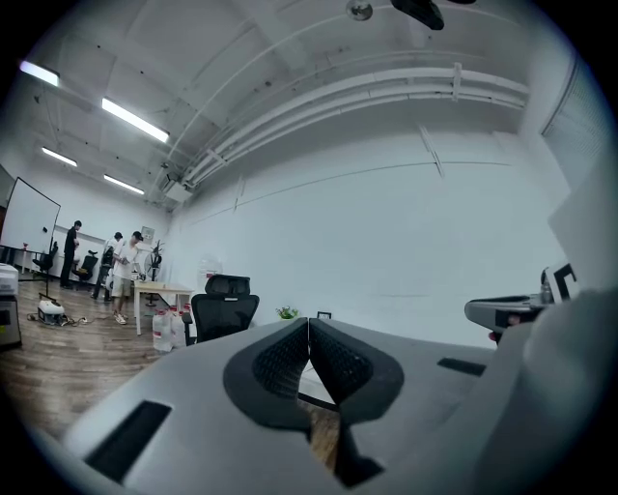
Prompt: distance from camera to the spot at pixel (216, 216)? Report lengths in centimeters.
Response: 245.7cm.

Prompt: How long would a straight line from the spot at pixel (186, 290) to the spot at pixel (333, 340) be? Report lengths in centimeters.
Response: 318.8cm.

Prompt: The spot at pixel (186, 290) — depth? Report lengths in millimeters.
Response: 2199mm.

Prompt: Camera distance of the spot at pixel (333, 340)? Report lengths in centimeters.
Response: 8.0cm.

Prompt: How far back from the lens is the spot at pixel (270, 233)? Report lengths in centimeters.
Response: 163.9cm.

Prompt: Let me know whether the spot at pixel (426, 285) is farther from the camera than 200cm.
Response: No.

